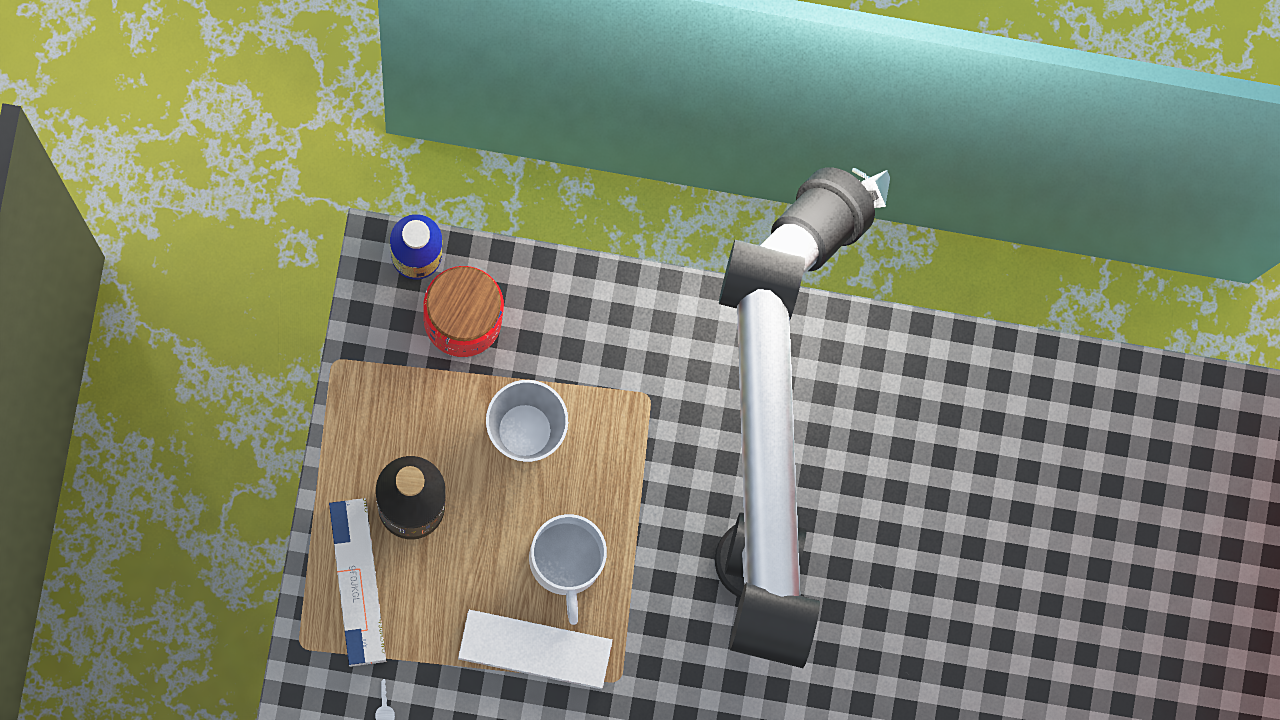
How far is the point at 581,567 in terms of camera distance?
13.484 feet

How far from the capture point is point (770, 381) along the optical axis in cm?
368.6

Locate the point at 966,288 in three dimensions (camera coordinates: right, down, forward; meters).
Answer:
(0.451, -0.099, 5.005)

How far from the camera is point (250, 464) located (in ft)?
16.131

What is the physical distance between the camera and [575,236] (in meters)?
4.983

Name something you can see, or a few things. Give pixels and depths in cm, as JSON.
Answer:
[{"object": "mug", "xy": [568, 557], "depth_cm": 411.0}, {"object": "bottle", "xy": [411, 497], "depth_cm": 384.8}]

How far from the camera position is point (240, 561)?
4899 millimetres

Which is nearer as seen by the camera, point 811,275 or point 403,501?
point 403,501

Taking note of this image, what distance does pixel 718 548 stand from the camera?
4094 mm

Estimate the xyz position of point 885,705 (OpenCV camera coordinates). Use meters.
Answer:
(0.279, 0.392, 4.114)

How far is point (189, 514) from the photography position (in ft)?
16.086

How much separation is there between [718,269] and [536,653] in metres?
1.054

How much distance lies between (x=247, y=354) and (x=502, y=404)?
938 millimetres

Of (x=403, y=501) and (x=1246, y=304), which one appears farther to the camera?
(x=1246, y=304)

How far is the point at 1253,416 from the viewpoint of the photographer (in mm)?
4182

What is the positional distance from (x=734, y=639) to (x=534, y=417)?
0.621 m

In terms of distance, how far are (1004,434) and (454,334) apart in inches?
25.67

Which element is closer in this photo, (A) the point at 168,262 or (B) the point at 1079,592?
(B) the point at 1079,592
